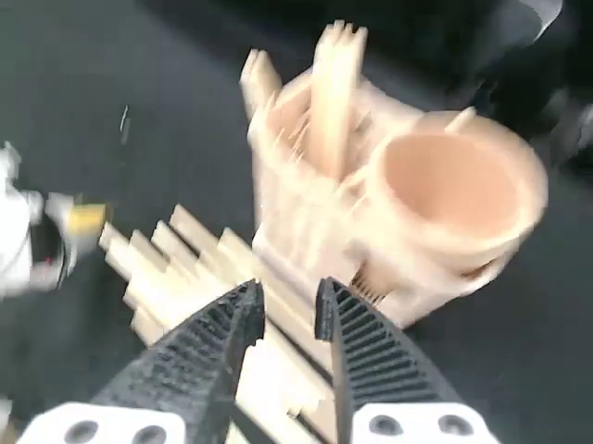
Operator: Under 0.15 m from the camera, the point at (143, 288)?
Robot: nope
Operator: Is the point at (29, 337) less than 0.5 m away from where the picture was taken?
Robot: yep
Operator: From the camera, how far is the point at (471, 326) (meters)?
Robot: 0.338 m
